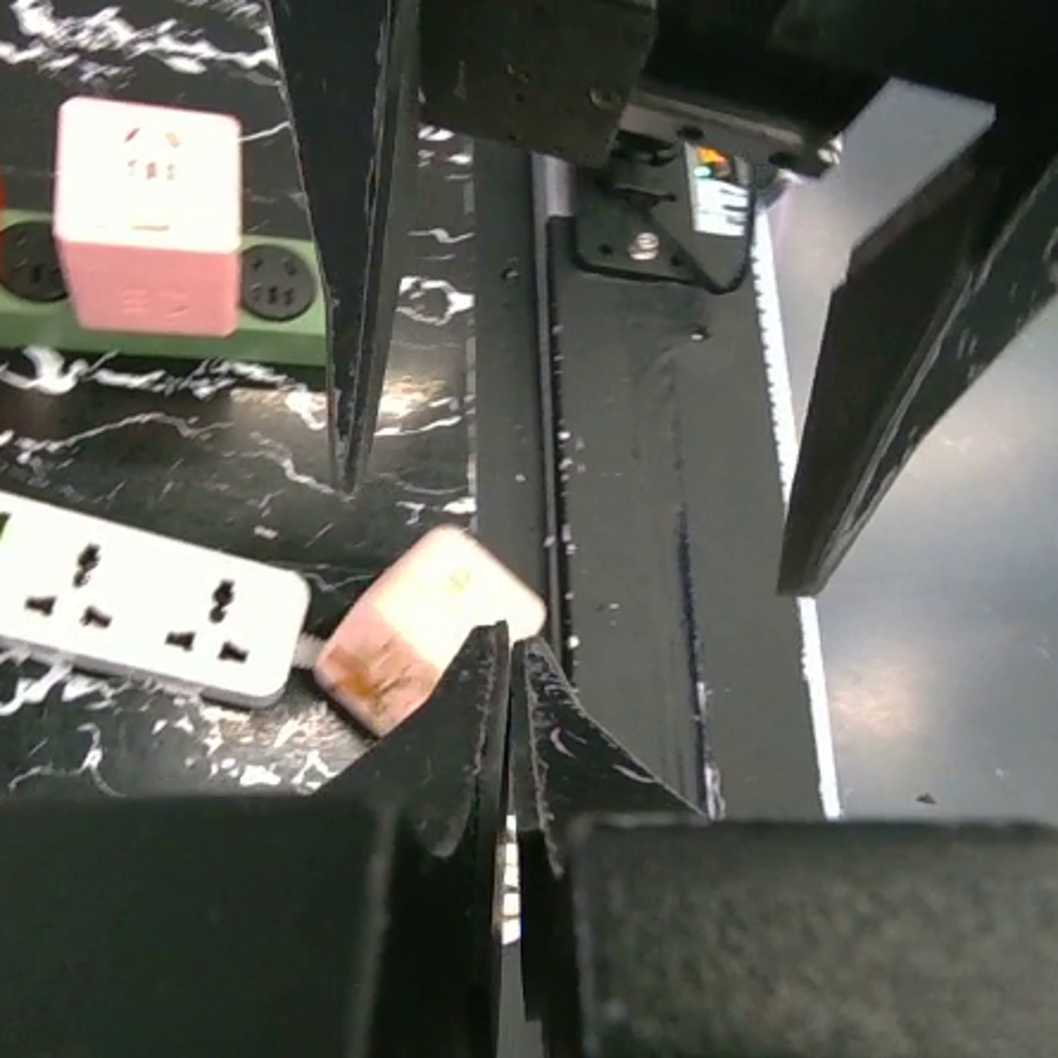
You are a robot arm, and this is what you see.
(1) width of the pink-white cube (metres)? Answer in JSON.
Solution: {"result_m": 0.061}
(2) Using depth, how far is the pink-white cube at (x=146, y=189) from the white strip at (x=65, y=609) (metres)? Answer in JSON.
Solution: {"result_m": 0.150}
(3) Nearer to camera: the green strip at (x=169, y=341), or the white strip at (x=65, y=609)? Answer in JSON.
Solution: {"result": "white strip"}
